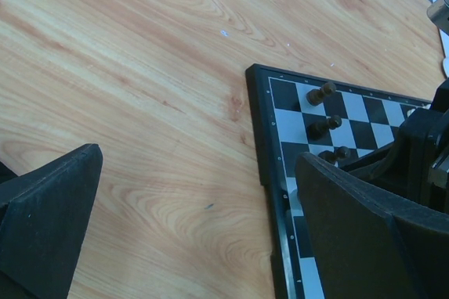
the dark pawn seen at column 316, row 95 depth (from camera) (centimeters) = 32.3
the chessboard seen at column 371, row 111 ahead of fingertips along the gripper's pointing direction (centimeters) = 16.1
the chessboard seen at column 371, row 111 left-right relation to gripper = right
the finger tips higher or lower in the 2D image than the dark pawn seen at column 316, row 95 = lower
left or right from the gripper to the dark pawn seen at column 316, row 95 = right
